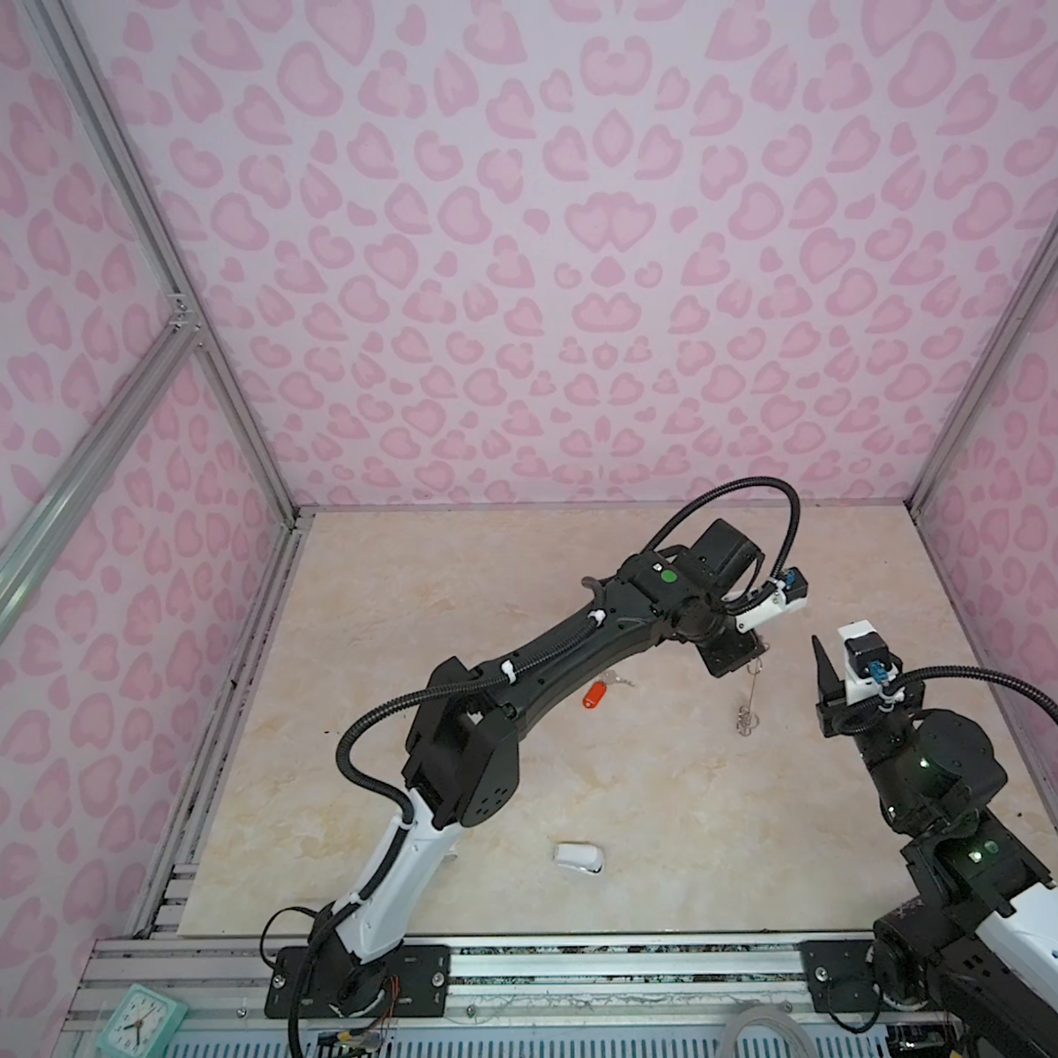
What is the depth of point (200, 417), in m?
0.999
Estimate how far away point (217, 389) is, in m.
1.023
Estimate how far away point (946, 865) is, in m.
0.557
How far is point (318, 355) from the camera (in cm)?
101.9
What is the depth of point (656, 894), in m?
0.811
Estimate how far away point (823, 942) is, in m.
0.771
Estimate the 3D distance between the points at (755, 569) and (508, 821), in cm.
46.8
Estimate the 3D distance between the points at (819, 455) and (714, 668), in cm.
59.2
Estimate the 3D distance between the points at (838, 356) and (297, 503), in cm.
98.8
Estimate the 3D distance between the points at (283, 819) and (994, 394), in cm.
122.1
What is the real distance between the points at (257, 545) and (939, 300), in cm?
116.9
